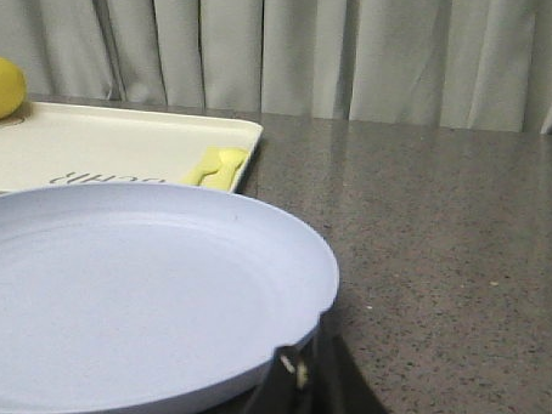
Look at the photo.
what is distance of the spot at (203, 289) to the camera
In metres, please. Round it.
0.33

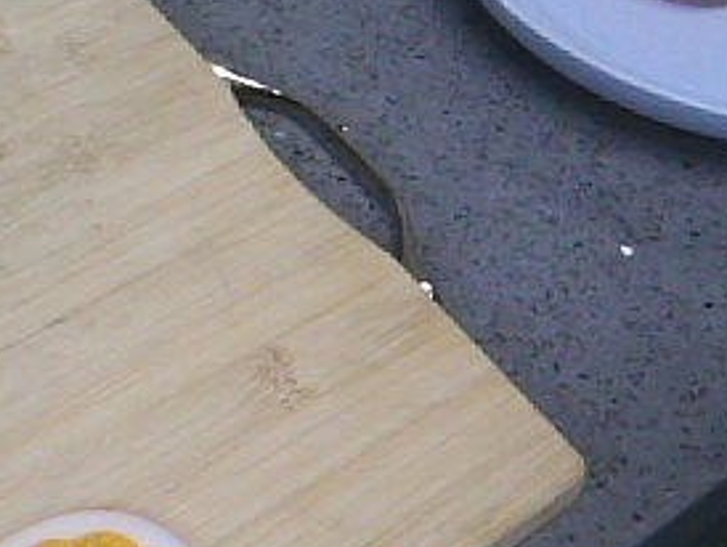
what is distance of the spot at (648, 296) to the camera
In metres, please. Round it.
0.37

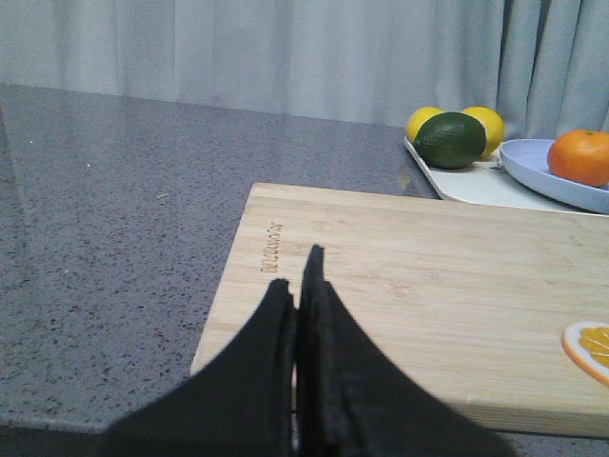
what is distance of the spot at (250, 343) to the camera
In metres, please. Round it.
0.09

